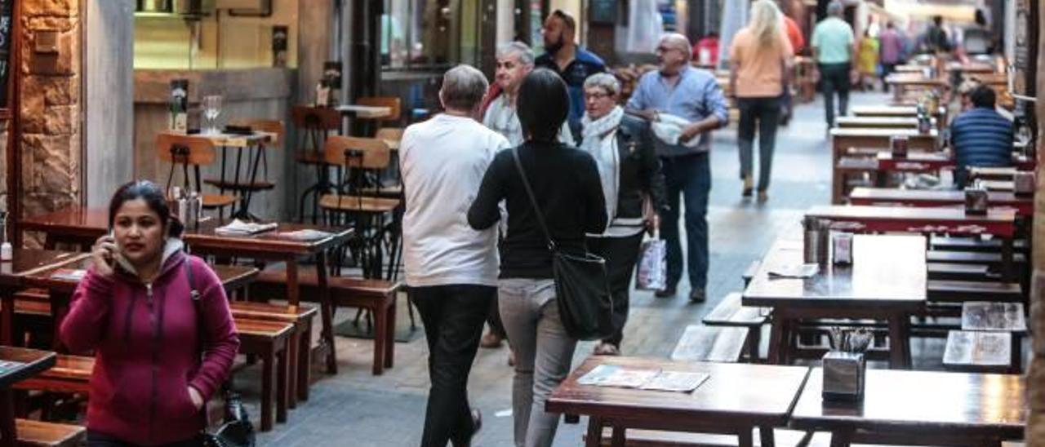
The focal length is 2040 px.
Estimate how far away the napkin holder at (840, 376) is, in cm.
660.5
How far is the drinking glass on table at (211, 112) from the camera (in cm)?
1456.2
